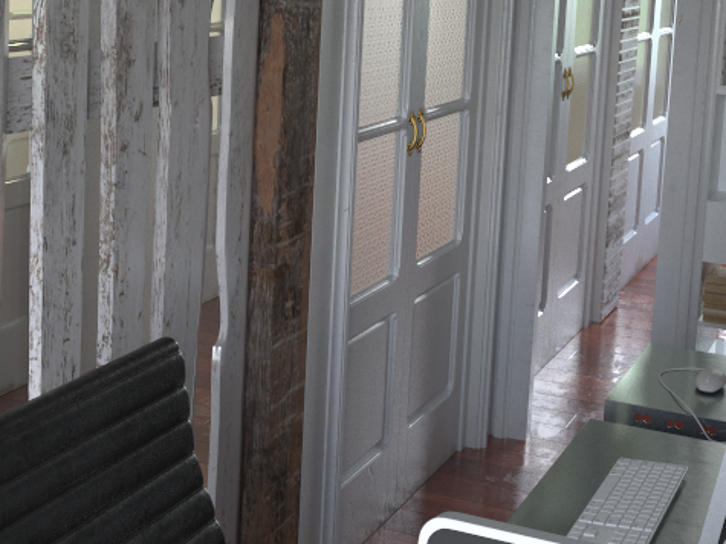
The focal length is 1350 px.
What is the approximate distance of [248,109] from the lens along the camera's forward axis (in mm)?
2749

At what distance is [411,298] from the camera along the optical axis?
380 centimetres

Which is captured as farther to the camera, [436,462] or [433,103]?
[436,462]

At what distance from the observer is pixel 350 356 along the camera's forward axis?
348 centimetres

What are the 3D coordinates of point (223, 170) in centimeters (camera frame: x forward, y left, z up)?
(271, 28, 20)

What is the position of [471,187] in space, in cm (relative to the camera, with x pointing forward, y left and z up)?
(415, -33, 26)

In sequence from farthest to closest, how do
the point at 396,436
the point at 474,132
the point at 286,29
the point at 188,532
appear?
the point at 474,132 → the point at 396,436 → the point at 286,29 → the point at 188,532

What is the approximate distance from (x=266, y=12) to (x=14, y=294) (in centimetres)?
222

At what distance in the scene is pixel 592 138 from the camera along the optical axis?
549 centimetres

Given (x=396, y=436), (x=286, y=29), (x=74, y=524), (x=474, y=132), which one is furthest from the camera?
(x=474, y=132)

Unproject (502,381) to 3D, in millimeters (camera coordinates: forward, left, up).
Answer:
(4448, -450, -348)

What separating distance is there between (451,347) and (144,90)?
203 centimetres

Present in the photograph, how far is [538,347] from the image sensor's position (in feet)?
16.8

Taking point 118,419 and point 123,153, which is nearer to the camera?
point 118,419

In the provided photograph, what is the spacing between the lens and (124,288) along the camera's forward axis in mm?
2426

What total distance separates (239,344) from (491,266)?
5.05 feet

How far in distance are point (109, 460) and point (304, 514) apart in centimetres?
144

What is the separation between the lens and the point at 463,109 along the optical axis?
13.2 feet

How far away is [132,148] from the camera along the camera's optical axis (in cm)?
238

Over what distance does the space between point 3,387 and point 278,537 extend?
188 centimetres

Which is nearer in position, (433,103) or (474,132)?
(433,103)

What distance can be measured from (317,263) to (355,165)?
0.81ft

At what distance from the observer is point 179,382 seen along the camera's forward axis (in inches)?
77.5
